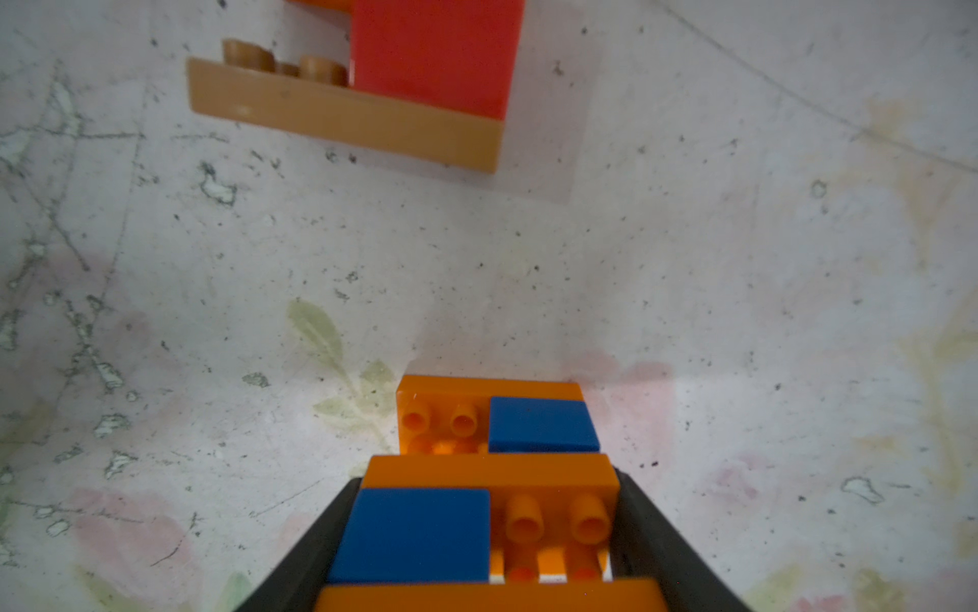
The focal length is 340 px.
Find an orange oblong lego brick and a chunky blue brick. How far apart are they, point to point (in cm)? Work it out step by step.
Orange oblong lego brick: at (633, 593), depth ≈ 6.0 cm
Chunky blue brick: at (415, 536), depth ≈ 7.2 cm
Offset across the image ≈ 4.1 cm
Depth offset = 7.2 - 6.0 = 1.2 cm
Straight-line distance = sqrt(offset across the image^2 + depth offset^2) = sqrt(4.1^2 + 1.2^2) = 4.3 cm
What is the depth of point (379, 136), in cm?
7.0
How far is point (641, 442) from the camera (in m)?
0.130
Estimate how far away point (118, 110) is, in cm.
10.0
